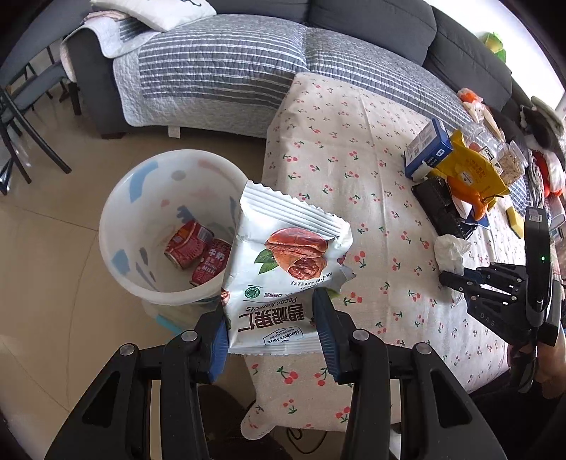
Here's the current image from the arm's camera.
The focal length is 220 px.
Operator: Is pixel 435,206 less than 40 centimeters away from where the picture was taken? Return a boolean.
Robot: true
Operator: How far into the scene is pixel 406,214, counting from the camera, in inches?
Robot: around 9.2 inches
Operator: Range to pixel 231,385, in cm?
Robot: around 38.7 centimeters
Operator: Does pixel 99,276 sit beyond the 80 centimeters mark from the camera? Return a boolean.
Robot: false
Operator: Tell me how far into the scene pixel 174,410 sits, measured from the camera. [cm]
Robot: around 4.0 centimeters
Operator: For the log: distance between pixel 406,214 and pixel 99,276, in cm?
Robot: around 66.1 centimeters
